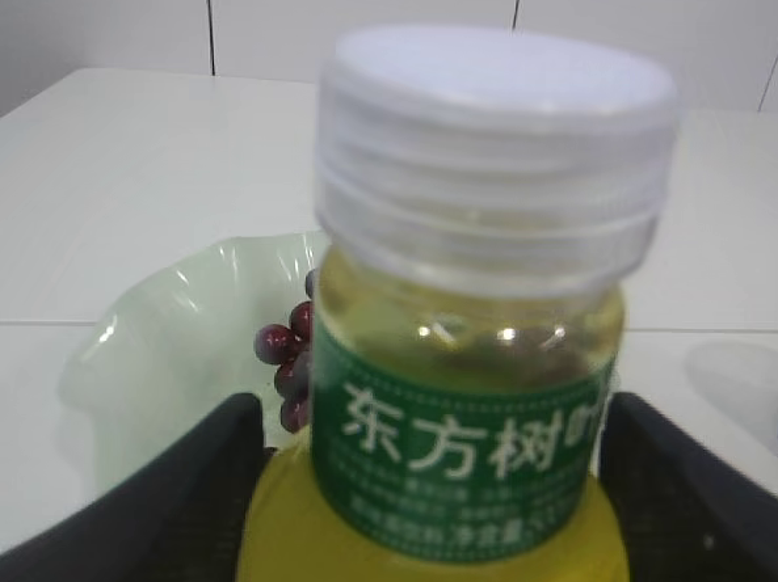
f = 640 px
Where is the plate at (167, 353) left-right relative to the gripper fingers, and how far? Tell me briefly.
Maybe 118 mm left.

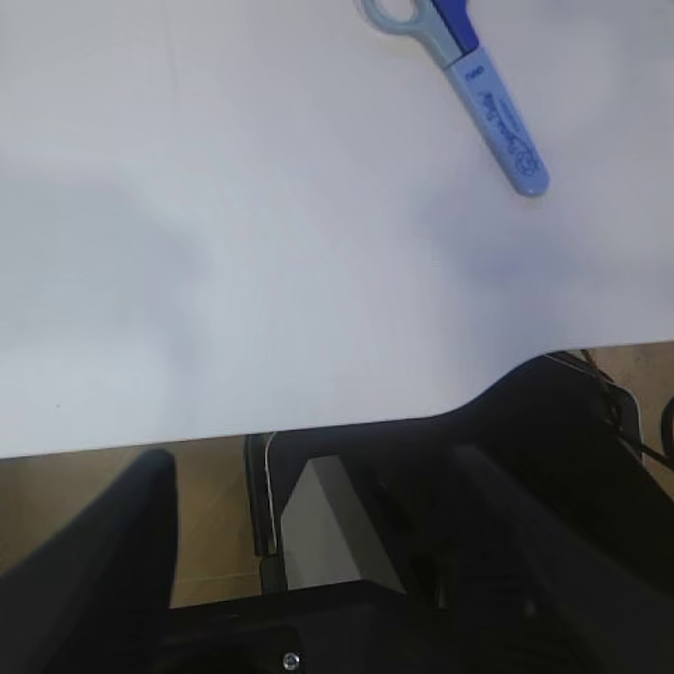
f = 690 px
Where is the scissors at (441, 27) left-right relative to the gripper fingers, and how far? Tell me briefly.
Maybe 58 mm right.

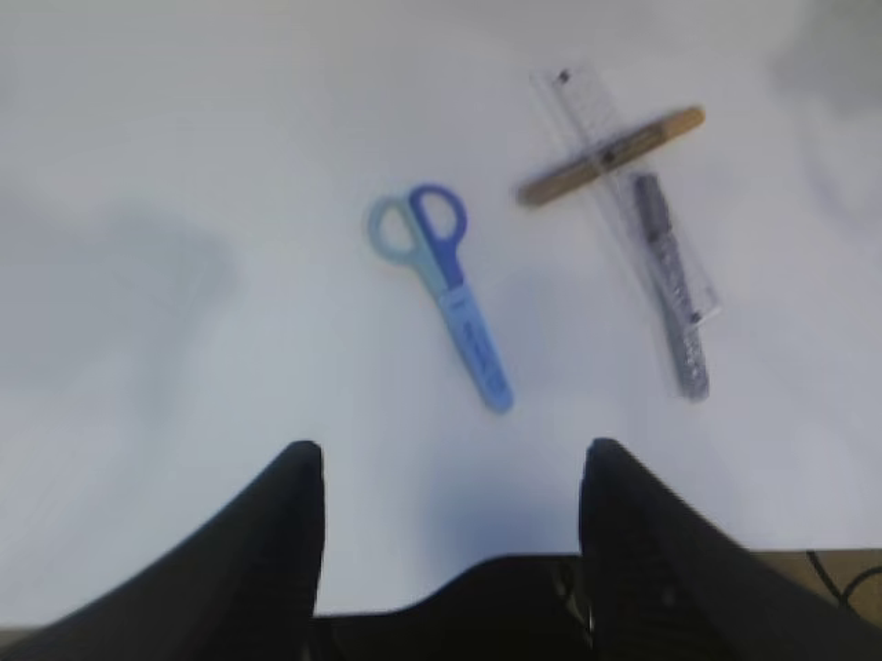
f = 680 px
Where is the scissors left-right relative to the gripper fingers, and how far? Tell me briefly.
Maybe 9 mm left.

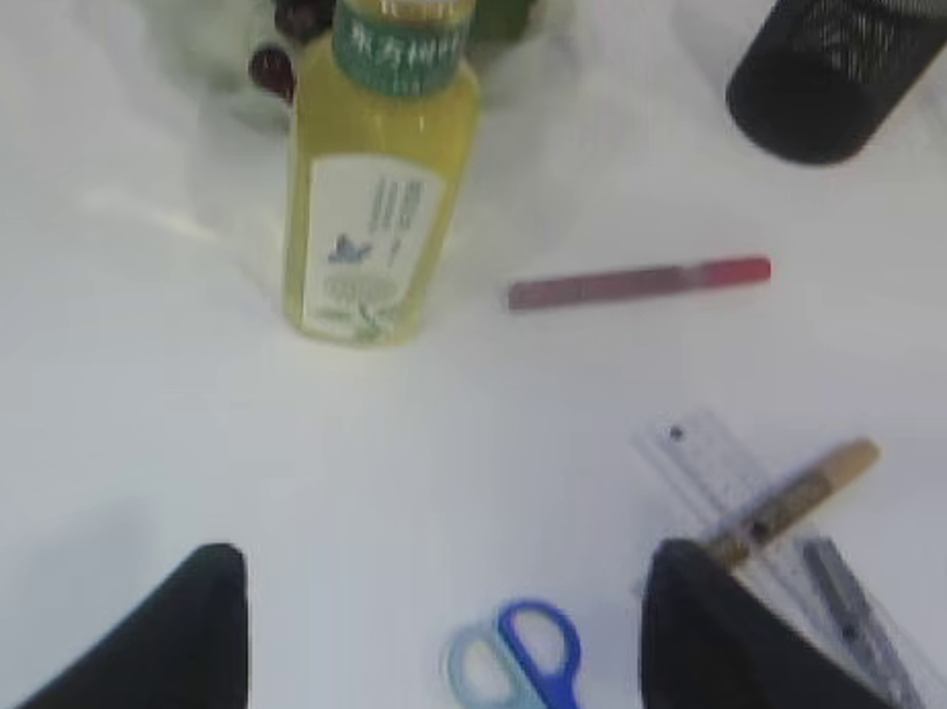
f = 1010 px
Where is the scissors at (538, 705) left-right relative to the gripper fingers, and how far? Tell me briefly.
Maybe 36 mm right.

